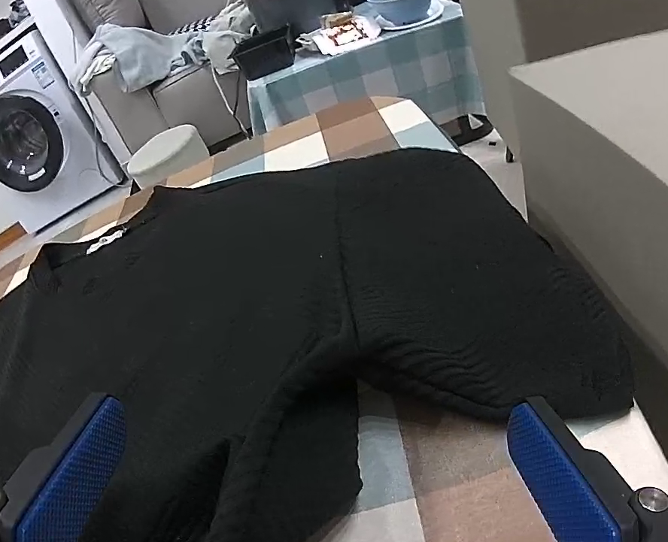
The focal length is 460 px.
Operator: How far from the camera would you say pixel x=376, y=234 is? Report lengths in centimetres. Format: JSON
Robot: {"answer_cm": 31.5}
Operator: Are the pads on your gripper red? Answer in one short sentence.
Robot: No, the pads on my gripper are blue.
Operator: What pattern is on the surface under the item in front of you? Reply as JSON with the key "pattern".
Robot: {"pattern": "checked"}
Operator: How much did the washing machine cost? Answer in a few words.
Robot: Can't tell from the photo.
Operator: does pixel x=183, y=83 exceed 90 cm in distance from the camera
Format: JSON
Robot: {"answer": true}
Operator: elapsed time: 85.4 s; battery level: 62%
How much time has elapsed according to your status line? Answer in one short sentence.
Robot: The elapsed time is 85.4 s.
